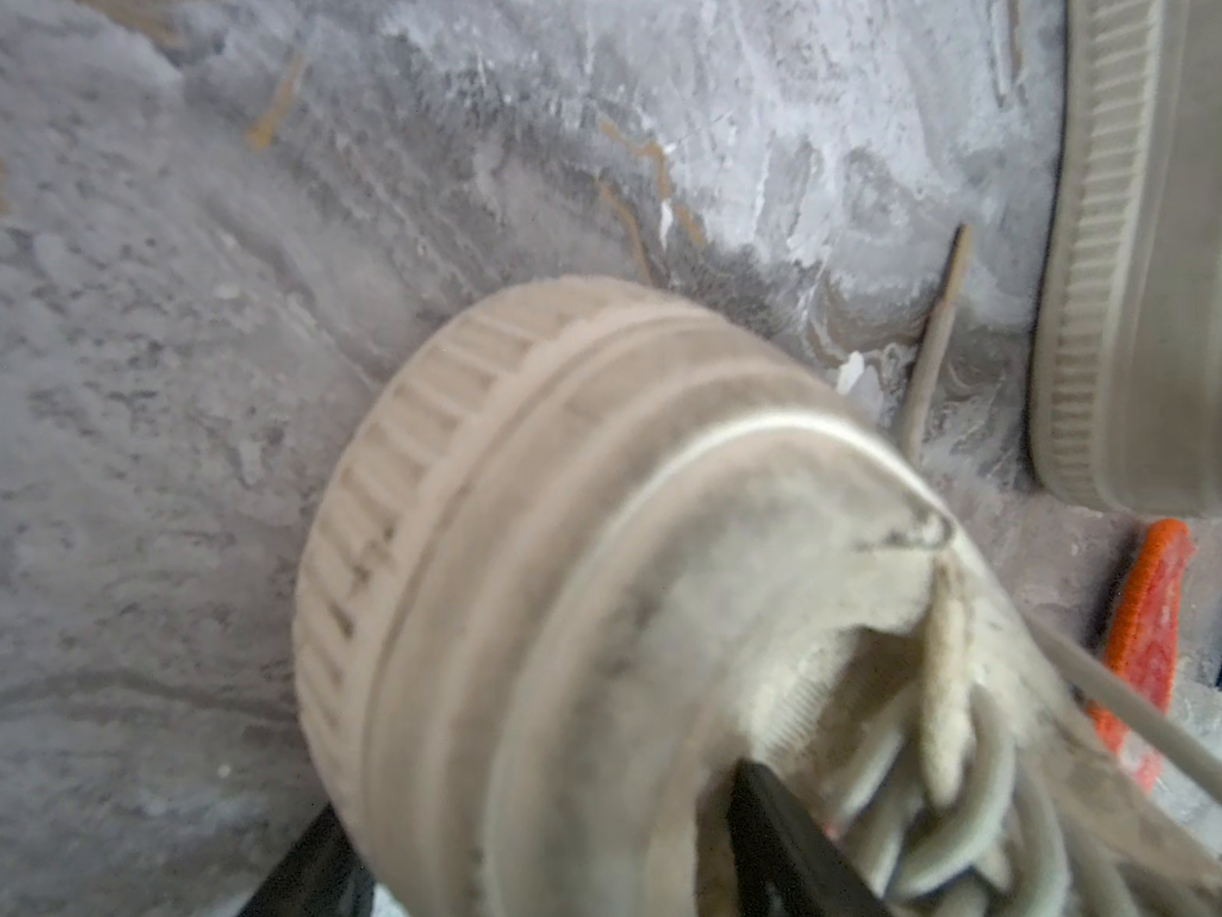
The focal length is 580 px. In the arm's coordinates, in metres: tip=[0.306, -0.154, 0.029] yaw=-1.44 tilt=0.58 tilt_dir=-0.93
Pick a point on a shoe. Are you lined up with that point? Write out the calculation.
Shoe: at (1218, 326)
Going straight down, the gripper lands at: (516, 740)
Error right in the picture ≈ 0.168 m
Error up in the picture ≈ 0.071 m
Picture right, in the arm's axes = (cos(yaw), sin(yaw)) = (cos(-1.44), sin(-1.44)) = (0.130, -0.991)
Picture up, in the arm's axes = (-sin(yaw), cos(yaw)) = (0.991, 0.130)
Move = error right * picture right + error up * picture up = 0.168 * (0.130, -0.991) + 0.071 * (0.991, 0.130) = (0.092, -0.157) m
New position = tip + move = (0.306, -0.154) + (0.092, -0.157) = (0.398, -0.311) m
Distance to move = sqrt(0.092^2 + (-0.157)^2) = 0.182 m
Lined up (within 0.02 m)? 0.182 >= 0.02, so no
